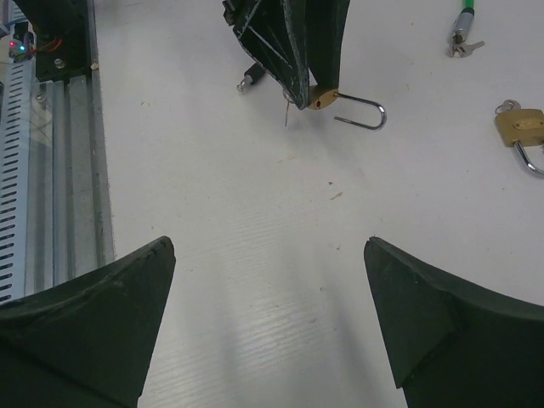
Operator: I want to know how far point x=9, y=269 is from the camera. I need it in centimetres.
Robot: Roughly 32.8 centimetres from the viewpoint.
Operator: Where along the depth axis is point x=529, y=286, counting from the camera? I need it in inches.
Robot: Approximately 11.7 inches.
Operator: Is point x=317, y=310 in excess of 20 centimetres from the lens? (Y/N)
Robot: Y
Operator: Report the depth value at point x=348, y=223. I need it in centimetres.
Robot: Maybe 33.2 centimetres.
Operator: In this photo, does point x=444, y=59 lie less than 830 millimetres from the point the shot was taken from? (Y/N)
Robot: Y
